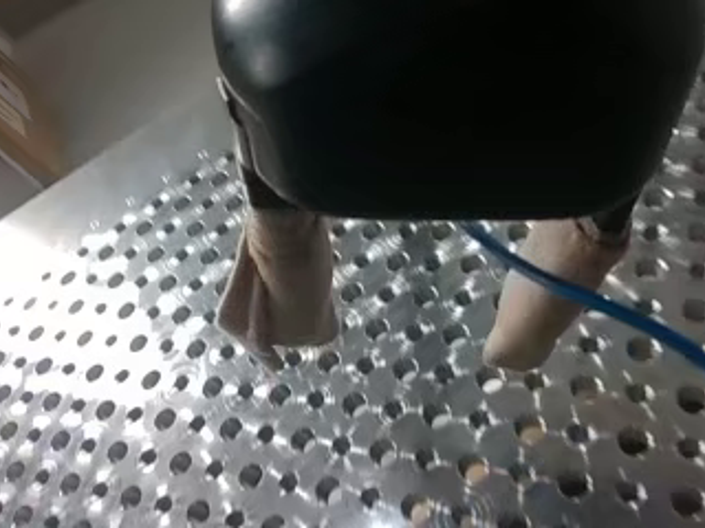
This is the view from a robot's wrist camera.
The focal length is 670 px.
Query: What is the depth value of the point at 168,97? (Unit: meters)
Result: 1.658 m
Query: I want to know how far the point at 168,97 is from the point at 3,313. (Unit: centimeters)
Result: 144.3 cm
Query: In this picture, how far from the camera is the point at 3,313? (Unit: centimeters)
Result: 30.9 cm
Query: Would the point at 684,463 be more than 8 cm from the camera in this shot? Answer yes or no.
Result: yes
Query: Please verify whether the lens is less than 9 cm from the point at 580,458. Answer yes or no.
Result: no
